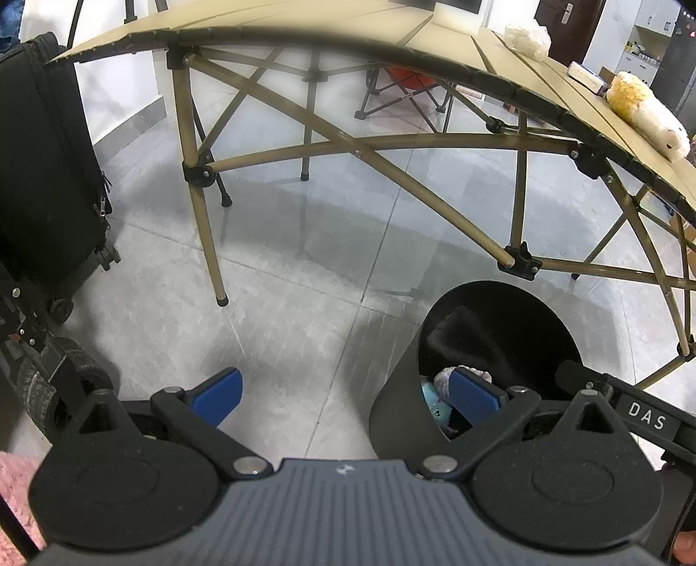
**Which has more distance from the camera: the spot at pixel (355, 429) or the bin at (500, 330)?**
the spot at pixel (355, 429)

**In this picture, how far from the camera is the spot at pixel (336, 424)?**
50.1 centimetres

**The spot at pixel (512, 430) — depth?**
7.1 centimetres

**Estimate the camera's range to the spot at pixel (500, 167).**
104.8 centimetres

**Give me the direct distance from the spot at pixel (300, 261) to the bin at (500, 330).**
42.4 centimetres

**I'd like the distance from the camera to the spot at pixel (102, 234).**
54.2 centimetres

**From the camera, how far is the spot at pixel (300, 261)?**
67.7 centimetres

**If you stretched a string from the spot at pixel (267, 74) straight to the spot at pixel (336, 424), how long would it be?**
154.7 centimetres

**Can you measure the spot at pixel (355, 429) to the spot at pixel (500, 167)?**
103.9 centimetres

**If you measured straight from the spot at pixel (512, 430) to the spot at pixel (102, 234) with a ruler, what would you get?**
75.1 centimetres

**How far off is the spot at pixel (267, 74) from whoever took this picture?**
129.6 centimetres

